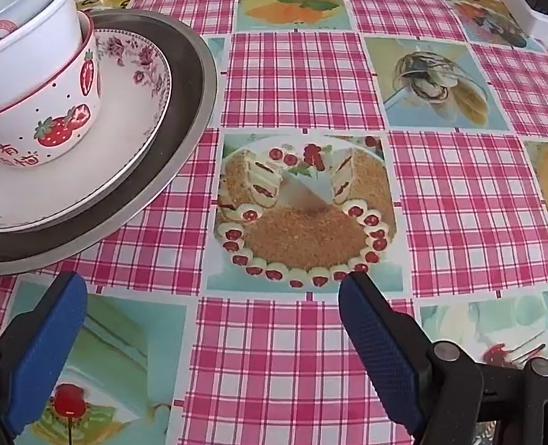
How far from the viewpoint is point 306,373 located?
0.19 m

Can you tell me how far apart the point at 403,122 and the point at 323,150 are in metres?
0.07

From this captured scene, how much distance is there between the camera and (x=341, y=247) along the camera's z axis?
0.726 feet

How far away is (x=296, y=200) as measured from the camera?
237 mm

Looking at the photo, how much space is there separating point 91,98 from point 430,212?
0.23 metres

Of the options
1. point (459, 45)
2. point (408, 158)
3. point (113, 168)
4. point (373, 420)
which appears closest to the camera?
point (373, 420)

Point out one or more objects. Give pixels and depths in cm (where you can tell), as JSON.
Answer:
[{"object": "power strip", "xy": [539, 25]}, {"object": "floral white plate", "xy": [127, 123], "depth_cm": 22.4}, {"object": "wide grey plate", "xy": [176, 99], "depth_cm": 20.3}, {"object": "strawberry bowl", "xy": [54, 123], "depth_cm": 17.3}]

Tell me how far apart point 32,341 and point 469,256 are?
231mm

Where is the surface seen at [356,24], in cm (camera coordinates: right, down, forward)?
(8.8, -19.0, 32.6)

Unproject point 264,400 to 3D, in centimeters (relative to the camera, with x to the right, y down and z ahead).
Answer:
(-0.2, 9.2, 17.9)

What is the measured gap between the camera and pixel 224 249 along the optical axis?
0.22m

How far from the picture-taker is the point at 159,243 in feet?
0.73

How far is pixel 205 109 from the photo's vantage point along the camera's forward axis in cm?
19.1

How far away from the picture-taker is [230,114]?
0.27 m

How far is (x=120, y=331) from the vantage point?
0.19 metres

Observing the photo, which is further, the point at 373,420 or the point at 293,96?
the point at 293,96

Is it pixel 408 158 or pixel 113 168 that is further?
pixel 408 158

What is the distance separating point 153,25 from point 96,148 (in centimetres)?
10.5
